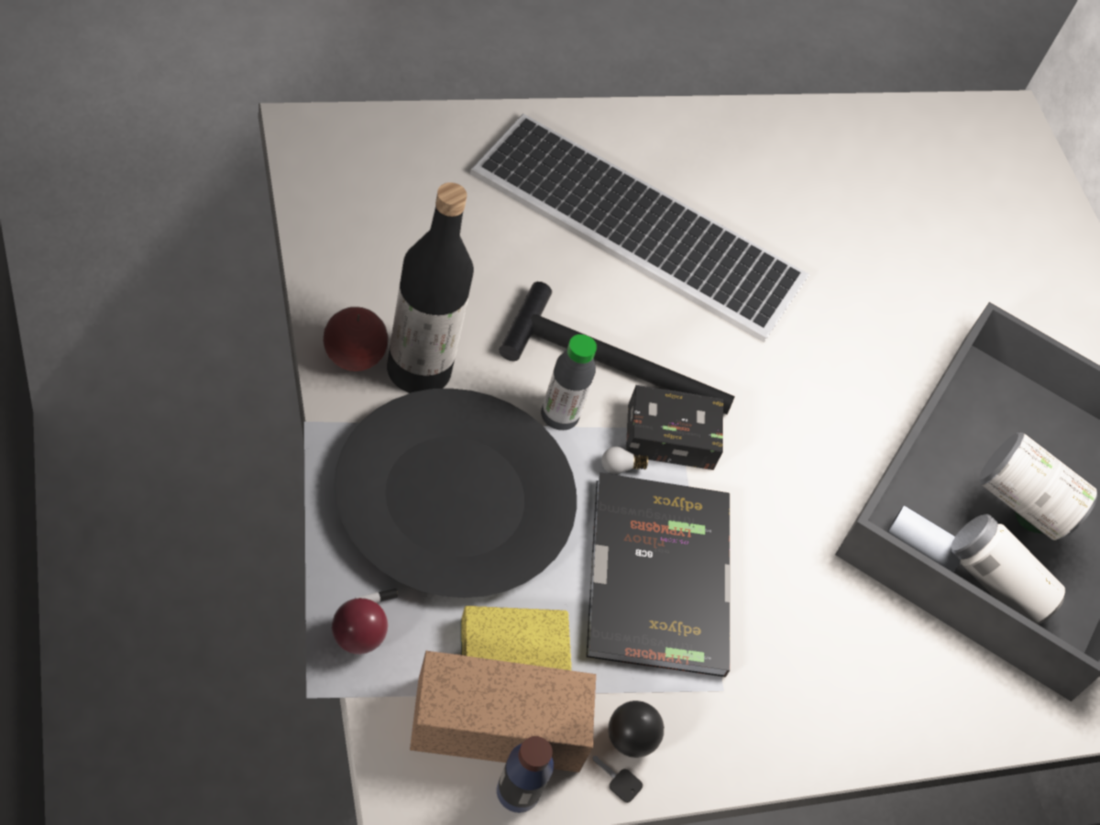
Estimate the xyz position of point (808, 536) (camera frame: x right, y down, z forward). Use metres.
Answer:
(0.295, 0.142, 1.735)

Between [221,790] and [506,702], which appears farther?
[221,790]

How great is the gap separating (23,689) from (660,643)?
824 mm

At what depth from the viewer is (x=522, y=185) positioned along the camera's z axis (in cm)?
193.9

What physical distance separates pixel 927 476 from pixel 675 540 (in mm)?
344

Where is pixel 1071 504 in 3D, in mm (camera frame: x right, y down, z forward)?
(574, 101, 1676)

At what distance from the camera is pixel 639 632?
5.268ft

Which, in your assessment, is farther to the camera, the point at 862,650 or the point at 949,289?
the point at 949,289

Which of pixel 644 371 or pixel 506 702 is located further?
pixel 644 371

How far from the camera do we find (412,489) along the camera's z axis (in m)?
1.67

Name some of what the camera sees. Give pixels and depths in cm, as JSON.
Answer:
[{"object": "plate", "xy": [456, 492], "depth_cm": 167.8}, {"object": "hammer", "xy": [605, 351], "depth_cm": 180.3}]

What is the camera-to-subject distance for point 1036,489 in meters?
1.68

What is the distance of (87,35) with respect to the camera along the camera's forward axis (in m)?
2.92

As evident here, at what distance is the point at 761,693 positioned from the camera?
1.61 m

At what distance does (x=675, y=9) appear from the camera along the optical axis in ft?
10.73

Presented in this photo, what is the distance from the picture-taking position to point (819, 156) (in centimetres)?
209.3

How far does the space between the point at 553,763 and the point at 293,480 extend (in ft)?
3.62

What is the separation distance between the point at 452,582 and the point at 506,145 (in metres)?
0.64
